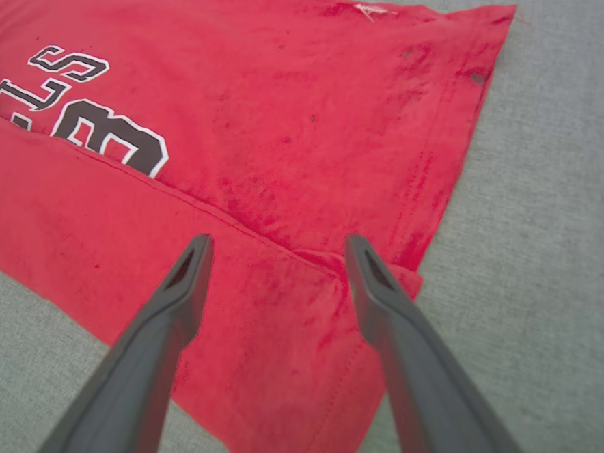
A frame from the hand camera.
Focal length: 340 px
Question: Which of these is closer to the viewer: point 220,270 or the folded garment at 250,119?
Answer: point 220,270

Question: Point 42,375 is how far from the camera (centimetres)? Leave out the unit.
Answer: 15.2

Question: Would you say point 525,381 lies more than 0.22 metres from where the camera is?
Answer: No.

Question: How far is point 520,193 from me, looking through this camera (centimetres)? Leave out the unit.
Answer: 16.0

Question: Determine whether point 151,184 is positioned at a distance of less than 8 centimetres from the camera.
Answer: No.

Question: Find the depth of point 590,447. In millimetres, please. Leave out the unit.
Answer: 125

